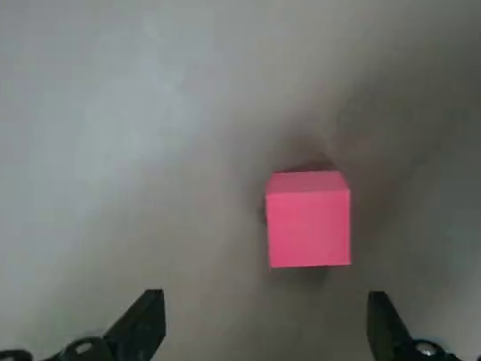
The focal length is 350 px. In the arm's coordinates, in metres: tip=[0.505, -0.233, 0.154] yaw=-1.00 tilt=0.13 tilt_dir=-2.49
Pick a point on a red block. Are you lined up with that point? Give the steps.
Red block: at (307, 203)
Where the gripper would land: (275, 223)
Gap right in the picture: about 0.022 m
Gap up in the picture: about 0.014 m
Picture right, in the arm's axes = (cos(yaw), sin(yaw)) = (cos(-1.00), sin(-1.00)) = (0.540, -0.841)
Picture up, in the arm's axes = (-sin(yaw), cos(yaw)) = (0.841, 0.540)
Move = gap right * picture right + gap up * picture up = 0.022 * (0.540, -0.841) + 0.014 * (0.841, 0.540) = (0.024, -0.011) m
New position = tip + move = (0.505, -0.233) + (0.024, -0.011) = (0.529, -0.244) m
Distance to move = sqrt(0.024^2 + (-0.011)^2) = 0.026 m
Lined up (within 0.02 m)? 0.026 >= 0.02, so no
